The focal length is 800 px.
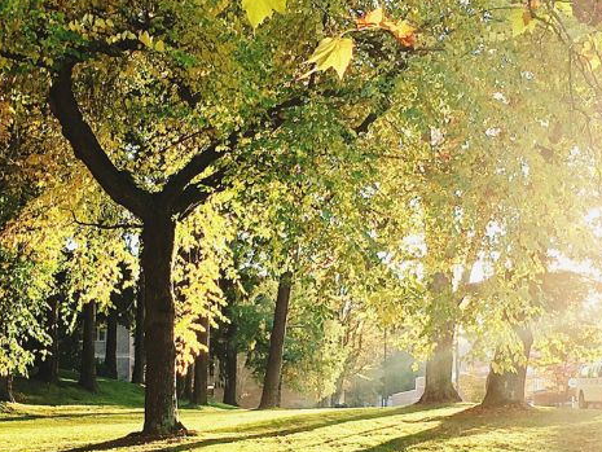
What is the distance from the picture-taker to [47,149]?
59.0 feet

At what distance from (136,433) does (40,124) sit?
6.97 meters

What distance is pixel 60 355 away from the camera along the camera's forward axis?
42963 millimetres

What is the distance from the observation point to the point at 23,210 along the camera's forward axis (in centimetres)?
1817

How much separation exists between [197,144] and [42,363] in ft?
82.2

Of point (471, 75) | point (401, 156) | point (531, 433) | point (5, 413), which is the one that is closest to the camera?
point (471, 75)

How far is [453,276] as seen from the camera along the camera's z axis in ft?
56.6

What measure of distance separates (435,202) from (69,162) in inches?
359

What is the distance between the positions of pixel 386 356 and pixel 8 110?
54.8m

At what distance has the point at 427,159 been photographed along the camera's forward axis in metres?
14.2

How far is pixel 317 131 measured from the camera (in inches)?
487

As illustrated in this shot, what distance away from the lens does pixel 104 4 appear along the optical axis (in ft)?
39.7

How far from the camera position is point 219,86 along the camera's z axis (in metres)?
12.6

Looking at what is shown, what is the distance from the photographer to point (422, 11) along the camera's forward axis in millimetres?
12343

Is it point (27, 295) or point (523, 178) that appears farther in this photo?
point (27, 295)

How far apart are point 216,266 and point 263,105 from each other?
7223 mm

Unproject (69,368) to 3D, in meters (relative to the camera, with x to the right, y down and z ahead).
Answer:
(-13.70, 8.41, 46.99)

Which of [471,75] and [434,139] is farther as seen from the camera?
[434,139]

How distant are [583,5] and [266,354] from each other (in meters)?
33.2

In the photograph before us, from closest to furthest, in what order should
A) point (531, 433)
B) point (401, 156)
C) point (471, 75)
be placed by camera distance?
point (471, 75), point (401, 156), point (531, 433)

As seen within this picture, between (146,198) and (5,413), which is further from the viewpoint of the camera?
(5,413)

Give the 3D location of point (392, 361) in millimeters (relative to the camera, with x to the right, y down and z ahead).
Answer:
(8897, 13247, 78167)

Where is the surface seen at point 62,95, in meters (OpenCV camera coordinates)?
(-4.51, -2.47, 15.12)
